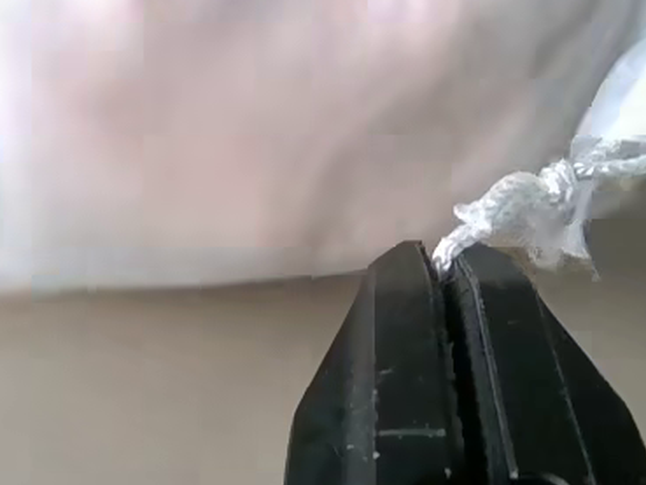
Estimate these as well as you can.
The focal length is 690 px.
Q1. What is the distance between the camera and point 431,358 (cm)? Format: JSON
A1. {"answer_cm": 6.8}

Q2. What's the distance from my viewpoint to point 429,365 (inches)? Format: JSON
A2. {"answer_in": 2.6}

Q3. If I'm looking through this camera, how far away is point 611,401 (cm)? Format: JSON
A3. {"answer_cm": 6.4}

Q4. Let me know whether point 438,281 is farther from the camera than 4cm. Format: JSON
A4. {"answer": true}

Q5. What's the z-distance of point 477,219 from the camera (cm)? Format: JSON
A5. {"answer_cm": 9.5}

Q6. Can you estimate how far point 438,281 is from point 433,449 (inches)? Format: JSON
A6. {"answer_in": 1.1}

